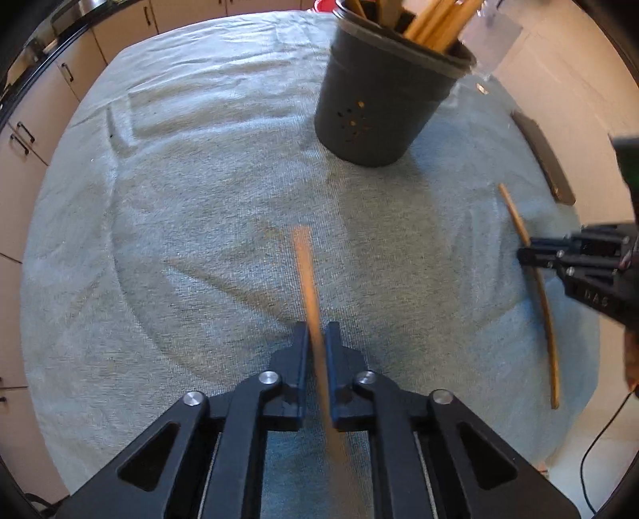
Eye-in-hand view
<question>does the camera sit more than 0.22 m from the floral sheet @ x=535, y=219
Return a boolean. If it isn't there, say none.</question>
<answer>none</answer>
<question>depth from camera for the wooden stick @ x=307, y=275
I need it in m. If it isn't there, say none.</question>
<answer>0.14 m.</answer>
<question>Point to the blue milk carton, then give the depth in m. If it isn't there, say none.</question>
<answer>none</answer>
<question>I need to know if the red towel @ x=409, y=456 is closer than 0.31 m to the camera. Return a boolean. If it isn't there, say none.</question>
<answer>none</answer>
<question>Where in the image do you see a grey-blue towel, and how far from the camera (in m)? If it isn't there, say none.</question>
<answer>x=199, y=199, 0.14 m</answer>
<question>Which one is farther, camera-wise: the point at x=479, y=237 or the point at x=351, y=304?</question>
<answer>The point at x=479, y=237.</answer>
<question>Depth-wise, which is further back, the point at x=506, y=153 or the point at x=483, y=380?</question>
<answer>The point at x=506, y=153.</answer>
